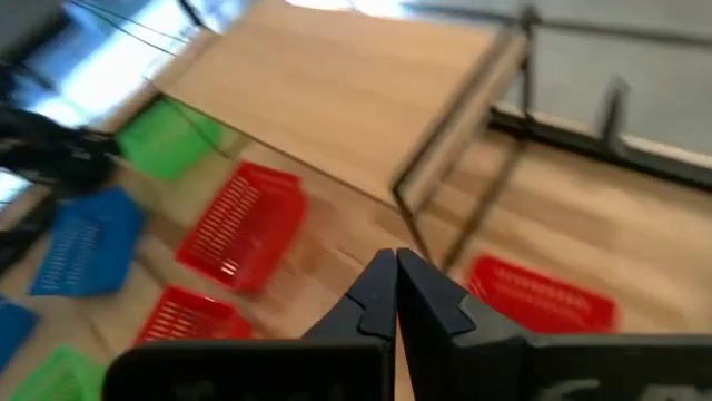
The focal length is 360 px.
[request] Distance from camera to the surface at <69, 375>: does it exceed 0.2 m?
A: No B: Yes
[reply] B: Yes
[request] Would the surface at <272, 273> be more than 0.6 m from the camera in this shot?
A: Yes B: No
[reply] B: No
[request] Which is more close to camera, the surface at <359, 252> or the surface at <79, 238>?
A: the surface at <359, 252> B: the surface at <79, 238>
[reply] A: the surface at <359, 252>
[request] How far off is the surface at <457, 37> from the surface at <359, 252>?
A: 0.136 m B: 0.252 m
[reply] B: 0.252 m
